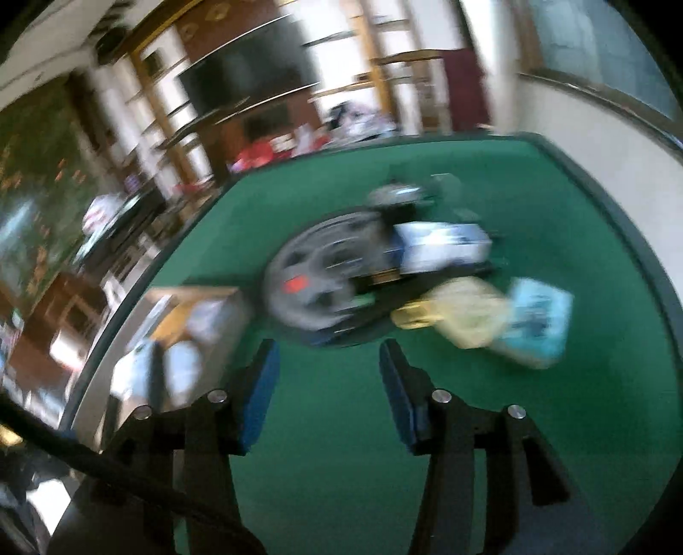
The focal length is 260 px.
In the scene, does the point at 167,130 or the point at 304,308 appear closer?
the point at 304,308

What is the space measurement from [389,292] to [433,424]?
0.163 metres

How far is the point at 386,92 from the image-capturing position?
5.030 feet

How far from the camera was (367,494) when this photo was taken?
0.124 metres

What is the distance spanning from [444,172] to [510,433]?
0.409 meters

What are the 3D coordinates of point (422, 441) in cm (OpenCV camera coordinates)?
(2.6, 4.5, 6.0)

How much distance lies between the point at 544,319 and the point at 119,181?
3551 mm

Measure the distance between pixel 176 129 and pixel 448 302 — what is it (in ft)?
9.608

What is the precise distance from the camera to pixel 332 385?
189 mm

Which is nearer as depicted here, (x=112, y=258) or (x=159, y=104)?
(x=112, y=258)

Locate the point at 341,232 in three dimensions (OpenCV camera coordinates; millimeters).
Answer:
(16, -60, 322)

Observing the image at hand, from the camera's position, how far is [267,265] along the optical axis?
1.062 feet

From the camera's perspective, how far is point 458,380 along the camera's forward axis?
0.160 metres

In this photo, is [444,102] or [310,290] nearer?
[310,290]

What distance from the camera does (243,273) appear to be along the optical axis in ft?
1.077

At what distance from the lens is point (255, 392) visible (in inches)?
3.13

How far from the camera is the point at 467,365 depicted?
165 mm

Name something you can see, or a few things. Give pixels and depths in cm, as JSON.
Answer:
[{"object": "light blue packet", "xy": [538, 324], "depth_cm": 14.5}, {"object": "yellow packet", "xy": [465, 311], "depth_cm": 17.0}, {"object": "dark screen", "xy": [247, 72], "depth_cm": 151.1}, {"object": "grey round disc", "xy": [320, 278], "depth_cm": 27.5}, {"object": "blue-white box", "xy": [439, 247], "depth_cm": 19.7}]
